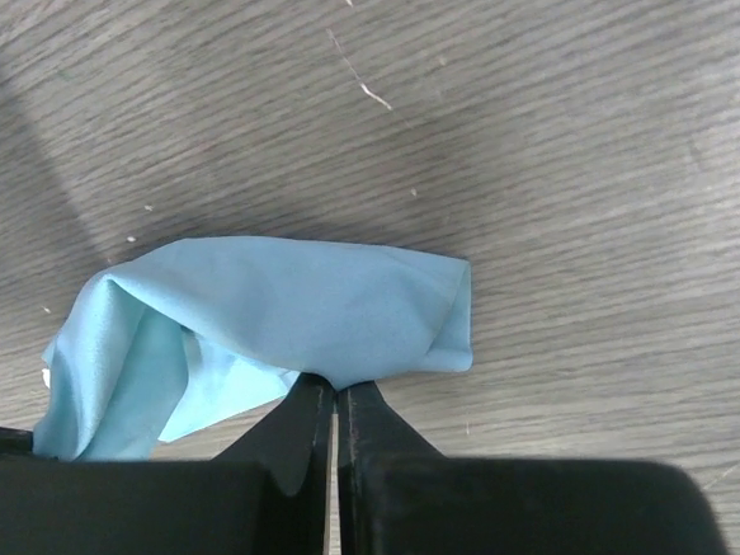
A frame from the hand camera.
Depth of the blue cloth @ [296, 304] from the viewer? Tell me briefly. Seen from the camera, the blue cloth @ [296, 304] lies at a depth of 12.2 centimeters.
